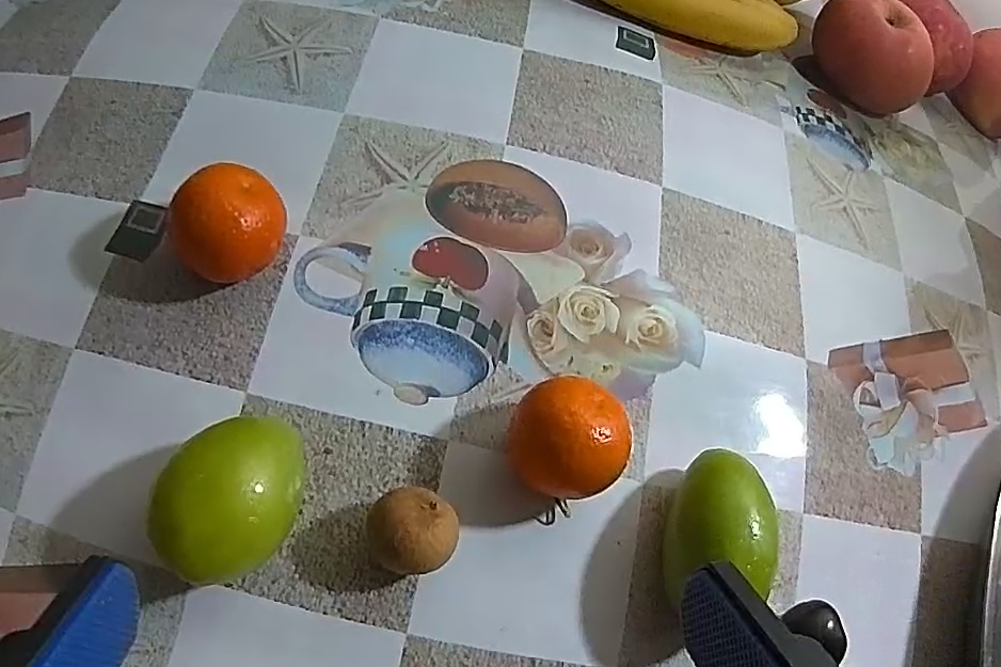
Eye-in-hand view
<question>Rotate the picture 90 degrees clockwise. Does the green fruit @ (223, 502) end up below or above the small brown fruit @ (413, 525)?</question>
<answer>above</answer>
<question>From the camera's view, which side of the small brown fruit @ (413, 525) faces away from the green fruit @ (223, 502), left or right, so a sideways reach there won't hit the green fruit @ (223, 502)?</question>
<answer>right</answer>
